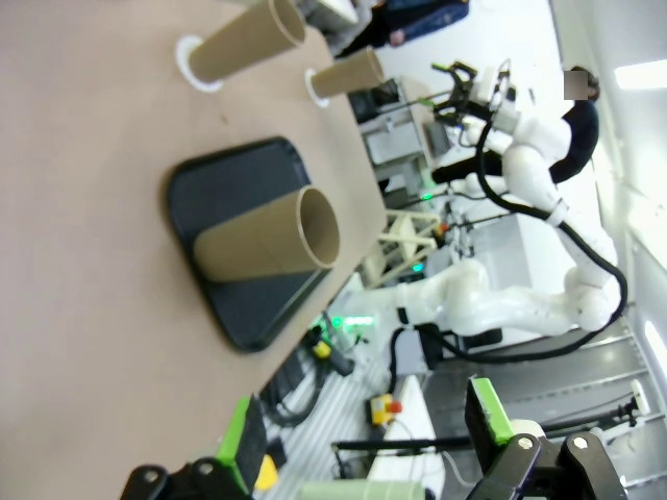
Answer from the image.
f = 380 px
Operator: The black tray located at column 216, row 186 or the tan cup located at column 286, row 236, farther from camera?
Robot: the black tray
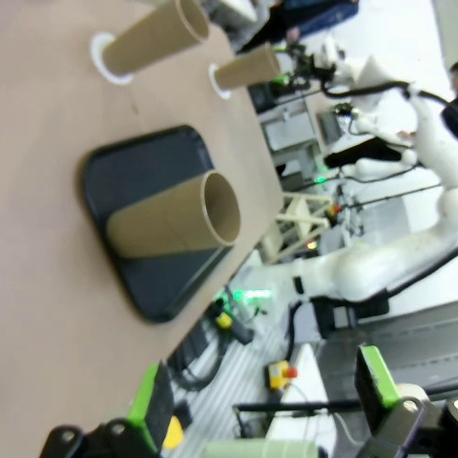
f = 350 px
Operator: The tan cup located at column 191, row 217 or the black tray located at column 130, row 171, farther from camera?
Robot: the black tray
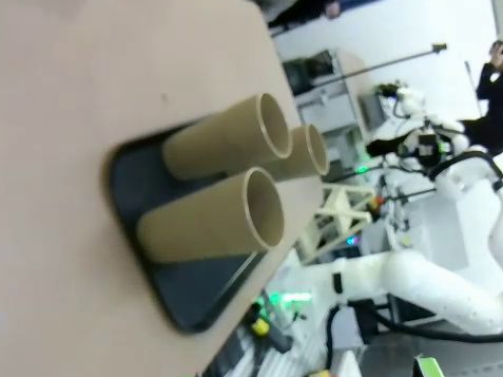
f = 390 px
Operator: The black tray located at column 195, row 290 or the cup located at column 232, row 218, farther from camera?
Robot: the black tray
